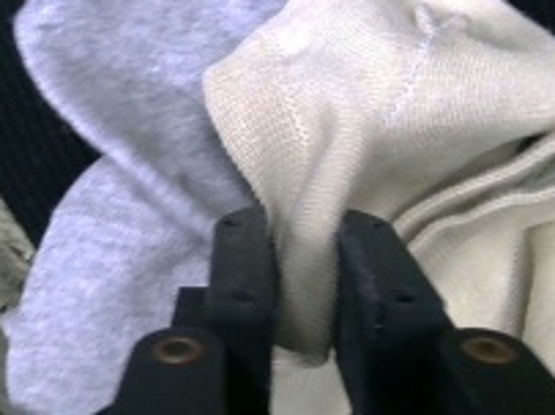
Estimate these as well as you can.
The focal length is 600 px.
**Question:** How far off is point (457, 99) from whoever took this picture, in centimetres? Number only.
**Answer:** 9.9

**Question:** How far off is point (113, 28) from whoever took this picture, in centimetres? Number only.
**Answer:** 12.0

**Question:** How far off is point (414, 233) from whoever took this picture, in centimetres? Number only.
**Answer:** 11.5

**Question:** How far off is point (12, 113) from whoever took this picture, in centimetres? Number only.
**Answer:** 14.9

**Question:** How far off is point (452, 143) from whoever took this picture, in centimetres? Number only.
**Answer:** 10.4

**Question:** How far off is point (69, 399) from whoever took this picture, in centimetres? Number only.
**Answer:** 14.0

